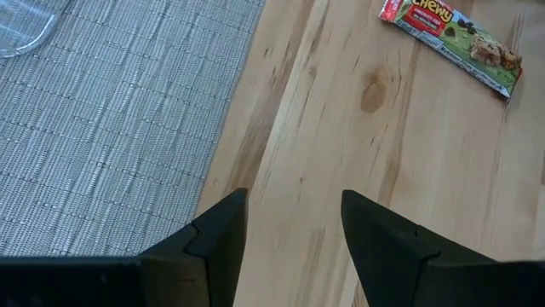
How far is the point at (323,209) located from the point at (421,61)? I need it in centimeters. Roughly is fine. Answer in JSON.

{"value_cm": 15}

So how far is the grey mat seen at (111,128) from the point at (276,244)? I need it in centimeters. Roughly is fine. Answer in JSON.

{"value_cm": 13}

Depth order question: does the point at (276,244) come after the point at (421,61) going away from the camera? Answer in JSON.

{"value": false}

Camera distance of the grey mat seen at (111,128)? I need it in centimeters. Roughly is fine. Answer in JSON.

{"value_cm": 18}

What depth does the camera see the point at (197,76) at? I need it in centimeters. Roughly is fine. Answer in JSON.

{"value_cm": 19}

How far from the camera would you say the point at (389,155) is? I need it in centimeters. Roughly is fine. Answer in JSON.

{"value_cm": 21}

